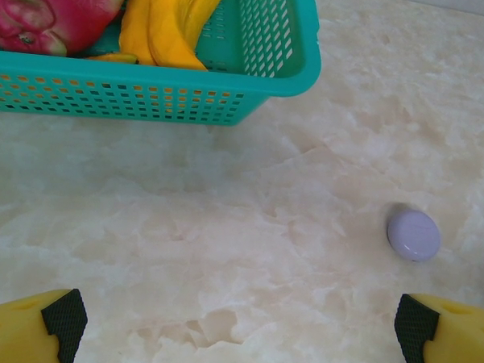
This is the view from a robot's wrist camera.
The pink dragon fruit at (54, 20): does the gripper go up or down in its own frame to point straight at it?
Up
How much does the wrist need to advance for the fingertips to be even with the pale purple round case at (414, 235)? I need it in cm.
17.7 cm
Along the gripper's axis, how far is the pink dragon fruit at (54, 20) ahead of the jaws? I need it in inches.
7.7 in
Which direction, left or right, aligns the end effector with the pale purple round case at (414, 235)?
Right
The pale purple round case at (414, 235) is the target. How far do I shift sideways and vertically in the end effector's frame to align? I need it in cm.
Right 16.2 cm, then down 9.2 cm
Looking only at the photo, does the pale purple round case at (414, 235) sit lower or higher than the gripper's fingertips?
Higher
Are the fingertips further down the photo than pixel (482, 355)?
No
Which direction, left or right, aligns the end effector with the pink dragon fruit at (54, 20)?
Left
